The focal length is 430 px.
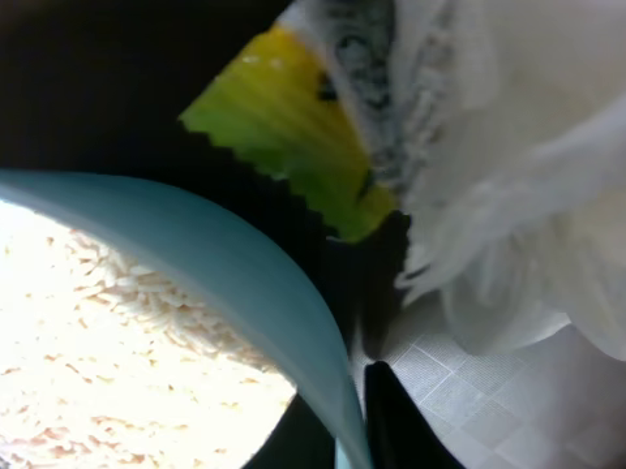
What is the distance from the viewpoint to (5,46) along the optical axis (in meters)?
0.089

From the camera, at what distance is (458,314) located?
0.062 m

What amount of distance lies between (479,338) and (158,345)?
67 millimetres

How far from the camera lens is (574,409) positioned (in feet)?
0.326

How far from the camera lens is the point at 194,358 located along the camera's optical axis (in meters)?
0.095

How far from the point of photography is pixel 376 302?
0.096 metres

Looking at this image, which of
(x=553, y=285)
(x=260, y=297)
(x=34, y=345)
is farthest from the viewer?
(x=34, y=345)

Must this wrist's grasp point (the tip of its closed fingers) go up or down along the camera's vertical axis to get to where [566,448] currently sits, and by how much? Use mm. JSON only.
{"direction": "down", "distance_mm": 22}

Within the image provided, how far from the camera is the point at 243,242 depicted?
0.086 metres

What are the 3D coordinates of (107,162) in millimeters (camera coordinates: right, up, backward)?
(-43, 15, -94)

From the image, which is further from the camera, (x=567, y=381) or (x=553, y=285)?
(x=567, y=381)

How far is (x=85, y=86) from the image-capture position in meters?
0.089

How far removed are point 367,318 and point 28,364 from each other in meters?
0.077

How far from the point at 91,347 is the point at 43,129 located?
48 mm

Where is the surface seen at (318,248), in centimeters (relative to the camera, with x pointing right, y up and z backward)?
(0.1, -0.3, -9.4)

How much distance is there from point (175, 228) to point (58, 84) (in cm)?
4.1

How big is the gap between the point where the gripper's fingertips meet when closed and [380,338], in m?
0.013

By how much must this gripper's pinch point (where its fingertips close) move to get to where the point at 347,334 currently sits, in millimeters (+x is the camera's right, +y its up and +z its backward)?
(1, 10, -6)

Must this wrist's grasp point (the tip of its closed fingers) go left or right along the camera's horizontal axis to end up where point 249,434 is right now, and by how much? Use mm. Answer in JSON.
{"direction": "left", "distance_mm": 22}

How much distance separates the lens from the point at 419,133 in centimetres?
3.7

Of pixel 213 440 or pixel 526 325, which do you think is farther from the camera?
pixel 213 440

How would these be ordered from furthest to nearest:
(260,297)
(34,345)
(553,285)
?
(34,345), (260,297), (553,285)

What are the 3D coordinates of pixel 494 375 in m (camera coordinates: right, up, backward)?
(0.044, -0.035, -0.099)

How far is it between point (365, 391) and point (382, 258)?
2.8 centimetres

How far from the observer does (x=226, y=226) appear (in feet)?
0.286

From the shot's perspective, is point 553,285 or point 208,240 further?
point 208,240
